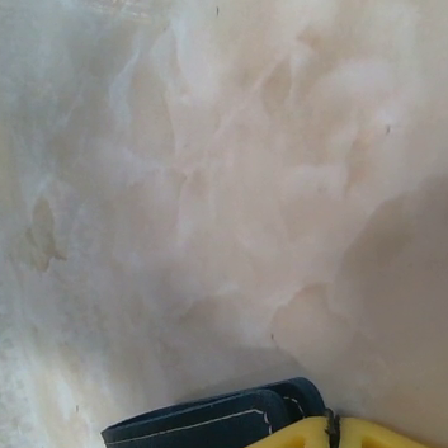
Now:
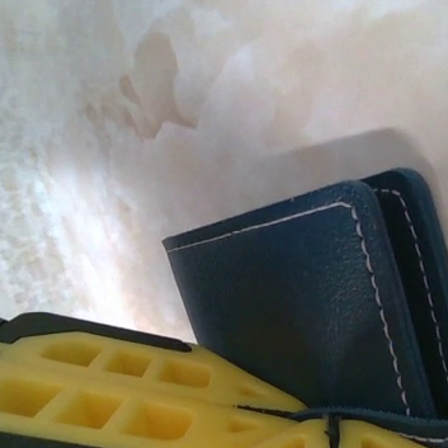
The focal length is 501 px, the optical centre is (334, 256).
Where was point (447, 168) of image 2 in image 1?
[168, 271]
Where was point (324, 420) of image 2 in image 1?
on the gripper
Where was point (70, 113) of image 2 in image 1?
[0, 260]
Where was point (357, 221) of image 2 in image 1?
moved
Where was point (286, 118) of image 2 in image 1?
[104, 250]
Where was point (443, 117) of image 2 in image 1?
[162, 241]
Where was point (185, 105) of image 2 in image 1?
[59, 247]
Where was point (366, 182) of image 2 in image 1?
moved
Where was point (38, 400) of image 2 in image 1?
out of view
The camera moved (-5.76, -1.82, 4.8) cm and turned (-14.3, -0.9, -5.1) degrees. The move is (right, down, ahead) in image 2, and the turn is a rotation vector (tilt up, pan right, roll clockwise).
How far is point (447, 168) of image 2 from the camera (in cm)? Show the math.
In image 1: (168, 271)
Lens distortion: small
Without the rotation = (168, 271) rotated by (14.3, 0.9, 5.1) degrees = (177, 130)
Disparity in x = 177 − 447 = -270 px
Pixels from centre = 177 − 334 = -157 px
Depth = (focal length × move right − pixels from centre × move ahead) ÷ disparity = (501 × (-5.76) − (-157) × 4.8) ÷ (-270) = (-2885.76 − (-753.6)) ÷ (-270) = -2132.16 ÷ (-270) = 7.9 cm
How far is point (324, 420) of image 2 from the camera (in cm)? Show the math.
In image 1: it moves with the camera, so can't triangulate
Estimated depth ≈ 9.0 cm
